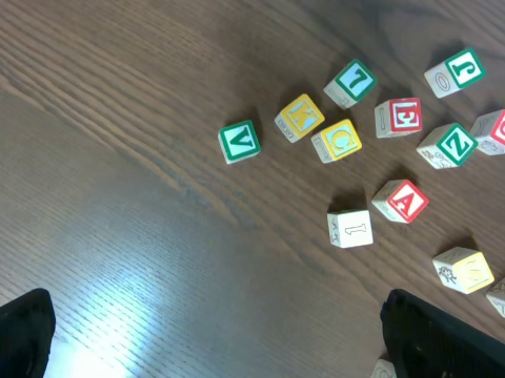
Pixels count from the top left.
From the viewpoint of someone looking back toward the camera, is the green-marked cube @ (239, 142) right of the red-lettered block @ (400, 201)?
Answer: yes
From which side should air be blown at the red-lettered block @ (400, 201) to move it away from the photo's middle, left or right?
Answer: left
To widen the gap between the green-marked cube @ (239, 142) and the white cube @ (349, 222) by moving only the white cube @ (349, 222), should it be shoved right or left in the image?
Answer: right
Which half of the photo would a careless crop have to discard to lose the white cube @ (349, 222), right or left?
Answer: right
